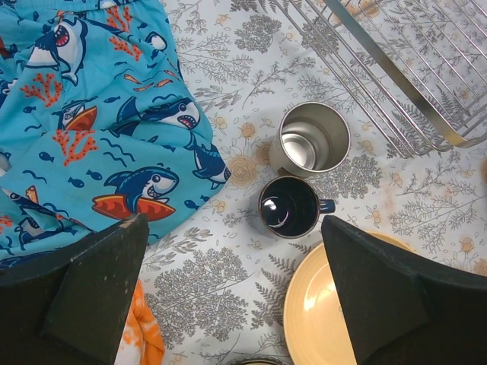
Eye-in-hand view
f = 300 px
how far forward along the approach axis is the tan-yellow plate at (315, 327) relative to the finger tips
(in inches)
0.5 inches forward.
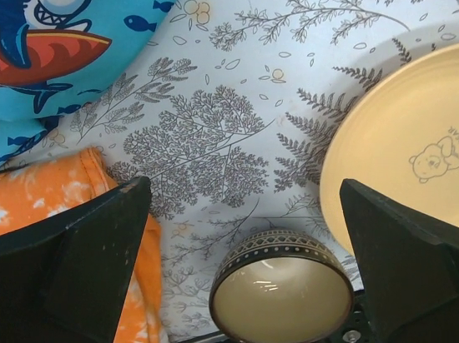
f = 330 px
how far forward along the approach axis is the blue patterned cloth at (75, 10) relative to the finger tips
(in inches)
3.3 inches forward.
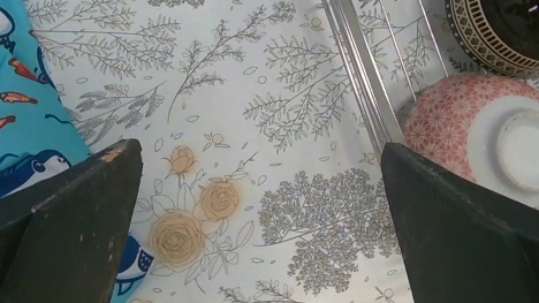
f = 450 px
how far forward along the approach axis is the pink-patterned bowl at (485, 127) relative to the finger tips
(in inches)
3.2 inches forward.
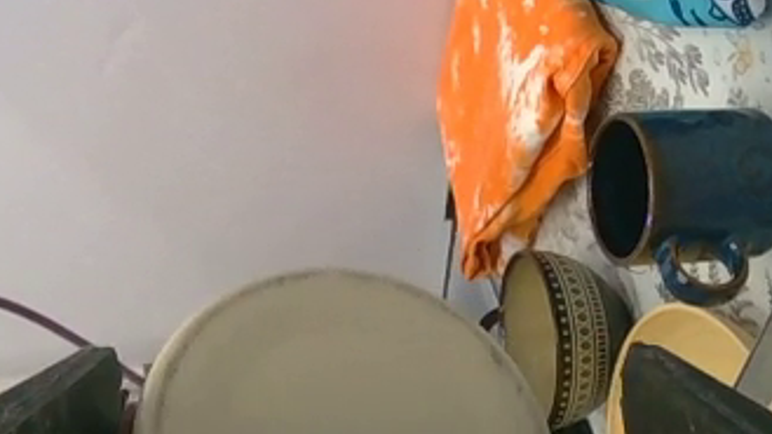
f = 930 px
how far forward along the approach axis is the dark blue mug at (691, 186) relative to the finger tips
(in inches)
6.5 inches forward.
